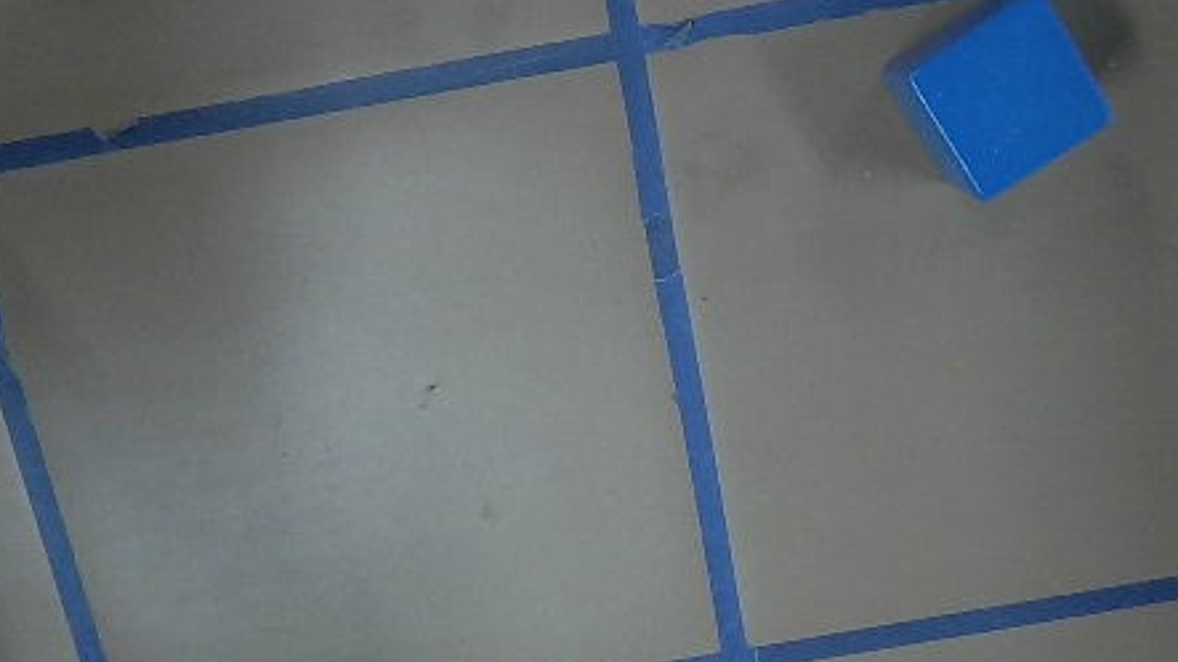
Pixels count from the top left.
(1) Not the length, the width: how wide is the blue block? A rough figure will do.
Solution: 53 millimetres
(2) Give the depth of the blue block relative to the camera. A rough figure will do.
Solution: 388 millimetres
